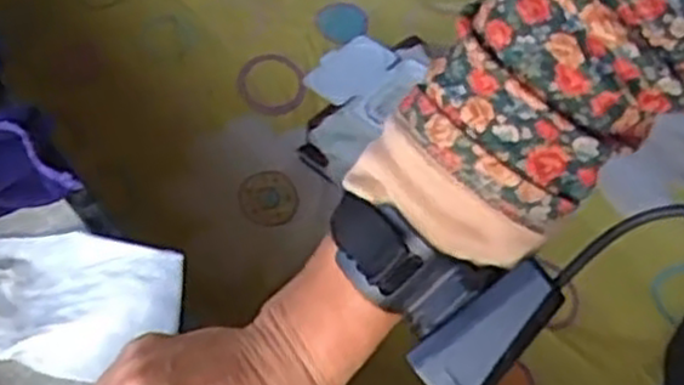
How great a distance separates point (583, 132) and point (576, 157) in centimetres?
1.2

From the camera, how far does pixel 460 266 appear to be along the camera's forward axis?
1.258 ft

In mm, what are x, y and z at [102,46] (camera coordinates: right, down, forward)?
(-273, -166, 951)

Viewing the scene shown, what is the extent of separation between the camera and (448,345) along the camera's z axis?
38.2cm

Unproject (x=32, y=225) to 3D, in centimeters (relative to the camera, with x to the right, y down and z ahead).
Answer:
(-17.1, 1.9, 46.3)

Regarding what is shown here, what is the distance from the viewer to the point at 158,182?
0.865 m

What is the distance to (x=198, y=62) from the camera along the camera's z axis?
0.952 meters

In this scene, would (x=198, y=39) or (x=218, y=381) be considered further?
(x=198, y=39)

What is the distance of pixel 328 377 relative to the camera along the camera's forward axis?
387mm

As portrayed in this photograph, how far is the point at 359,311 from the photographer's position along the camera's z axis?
1.257ft

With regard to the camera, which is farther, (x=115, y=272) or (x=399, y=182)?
(x=115, y=272)

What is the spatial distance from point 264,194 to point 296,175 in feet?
0.129

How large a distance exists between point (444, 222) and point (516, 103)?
0.188ft

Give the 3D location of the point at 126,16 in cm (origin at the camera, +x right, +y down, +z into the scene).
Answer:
(-25.2, -20.6, 97.8)

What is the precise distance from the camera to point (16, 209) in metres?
0.464

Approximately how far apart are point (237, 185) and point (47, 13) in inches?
12.60

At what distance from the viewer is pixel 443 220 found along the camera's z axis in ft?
1.215

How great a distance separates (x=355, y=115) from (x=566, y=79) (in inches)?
19.50

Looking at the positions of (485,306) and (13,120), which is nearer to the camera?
(485,306)

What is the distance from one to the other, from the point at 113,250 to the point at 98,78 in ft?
1.708

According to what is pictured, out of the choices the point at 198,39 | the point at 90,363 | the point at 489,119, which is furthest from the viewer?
the point at 198,39

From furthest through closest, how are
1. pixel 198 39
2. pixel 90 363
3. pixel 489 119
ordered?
1. pixel 198 39
2. pixel 90 363
3. pixel 489 119

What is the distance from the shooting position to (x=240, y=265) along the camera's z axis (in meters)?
0.840
